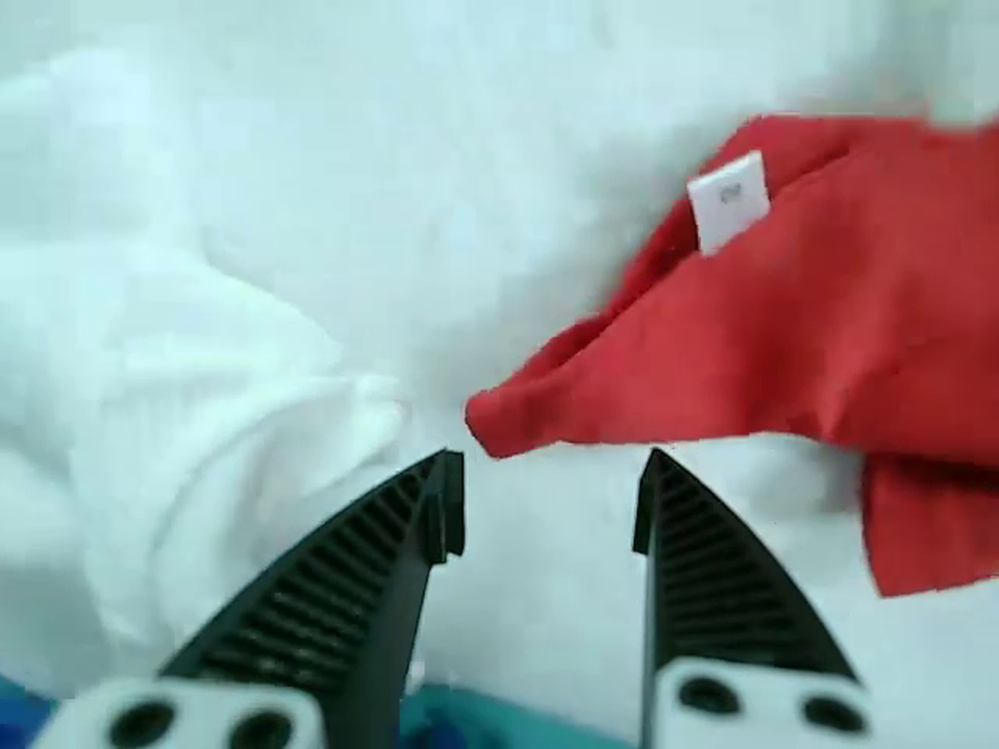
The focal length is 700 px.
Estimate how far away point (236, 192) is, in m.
0.170
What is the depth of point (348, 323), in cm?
17.8
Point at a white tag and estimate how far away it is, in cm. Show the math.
Location: (728, 202)
Edges: (694, 221), (765, 184)
Apparent size = sqrt((765 - 694)**2 + (221 - 184)**2) = 80 px
Real size ~ 1.6 cm
Distance = focal length * real size / apparent size = 700 * 1.6 / 80 = 14.0 cm
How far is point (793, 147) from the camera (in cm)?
15.2
